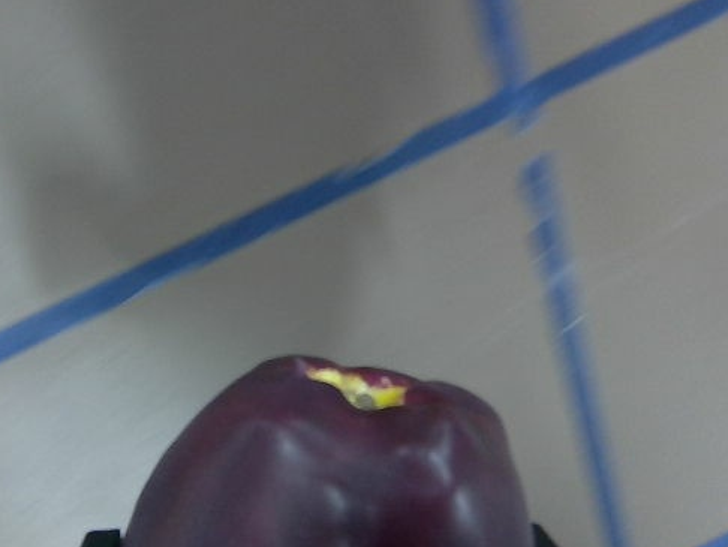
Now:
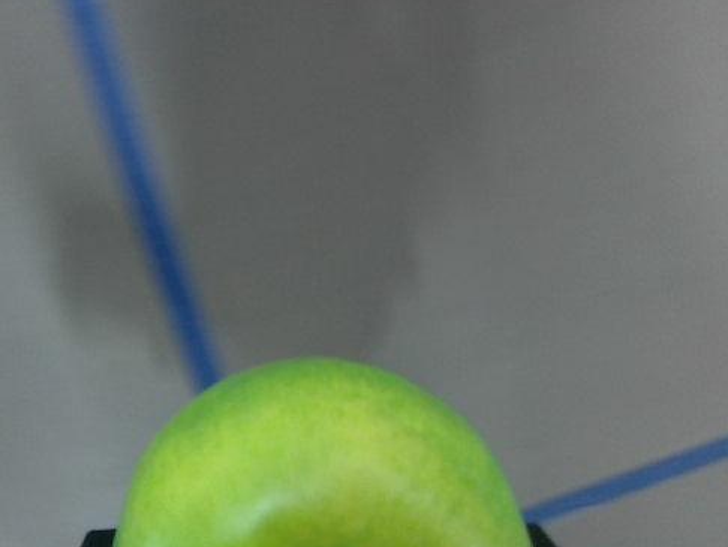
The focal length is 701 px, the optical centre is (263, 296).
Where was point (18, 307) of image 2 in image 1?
out of view
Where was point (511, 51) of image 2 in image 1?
out of view
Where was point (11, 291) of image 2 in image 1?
out of view
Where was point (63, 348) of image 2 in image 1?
out of view
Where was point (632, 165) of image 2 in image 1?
out of view
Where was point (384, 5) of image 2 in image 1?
out of view
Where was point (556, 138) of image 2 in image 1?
out of view
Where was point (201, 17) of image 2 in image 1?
out of view
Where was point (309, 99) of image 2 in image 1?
out of view
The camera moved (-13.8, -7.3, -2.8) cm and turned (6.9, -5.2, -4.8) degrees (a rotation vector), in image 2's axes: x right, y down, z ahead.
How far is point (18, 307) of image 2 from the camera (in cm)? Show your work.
Match in image 1: out of view, so can't triangulate
Depth ~ 22.6 cm
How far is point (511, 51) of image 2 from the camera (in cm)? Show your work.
Match in image 1: out of view, so can't triangulate
Depth ~ 21.4 cm
